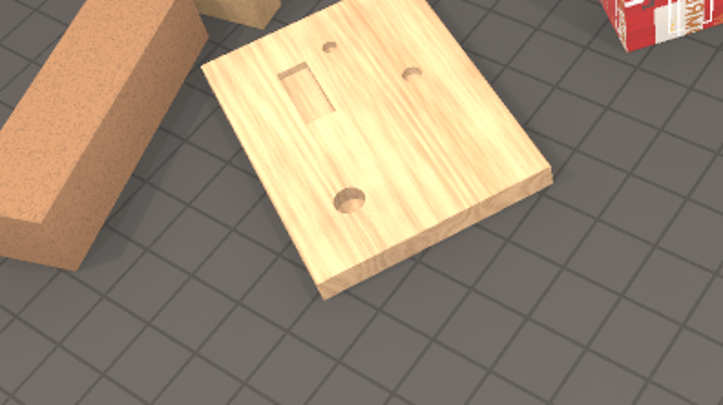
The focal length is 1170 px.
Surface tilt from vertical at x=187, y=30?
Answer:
~0 degrees
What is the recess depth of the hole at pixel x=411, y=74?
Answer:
~4 millimeters
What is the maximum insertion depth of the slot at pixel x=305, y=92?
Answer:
~4 millimeters
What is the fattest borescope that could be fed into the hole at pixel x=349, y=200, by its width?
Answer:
~13 millimeters
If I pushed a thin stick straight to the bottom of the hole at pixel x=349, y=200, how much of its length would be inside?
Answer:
~8 millimeters
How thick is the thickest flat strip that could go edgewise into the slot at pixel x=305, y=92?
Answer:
~14 millimeters
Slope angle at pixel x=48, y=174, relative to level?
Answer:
~0 degrees
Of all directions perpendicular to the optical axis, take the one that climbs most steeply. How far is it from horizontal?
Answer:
~38 degrees
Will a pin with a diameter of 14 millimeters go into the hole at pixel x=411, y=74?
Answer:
No
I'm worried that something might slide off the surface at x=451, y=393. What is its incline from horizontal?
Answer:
~0 degrees
